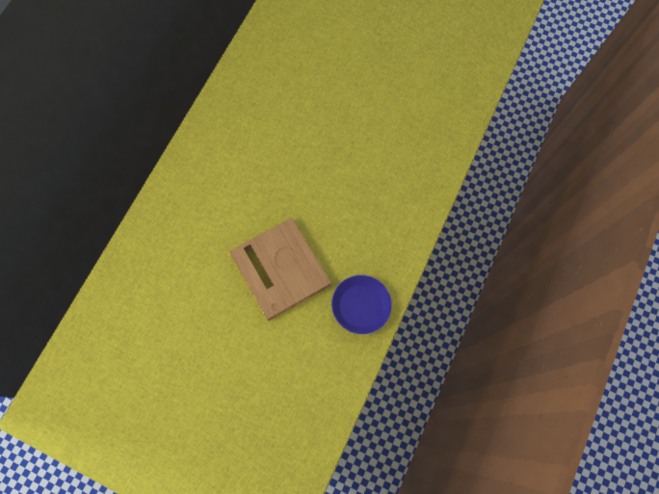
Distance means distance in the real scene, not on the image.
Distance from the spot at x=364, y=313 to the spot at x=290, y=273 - 159 millimetres
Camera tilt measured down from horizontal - 74 deg
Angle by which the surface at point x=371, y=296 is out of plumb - 89 deg
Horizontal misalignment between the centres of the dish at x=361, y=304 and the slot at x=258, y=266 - 206 millimetres
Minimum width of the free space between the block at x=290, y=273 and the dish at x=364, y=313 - 13 millimetres
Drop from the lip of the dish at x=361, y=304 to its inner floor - 17 millimetres
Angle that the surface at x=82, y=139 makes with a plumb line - 0 deg
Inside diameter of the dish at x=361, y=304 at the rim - 108 millimetres
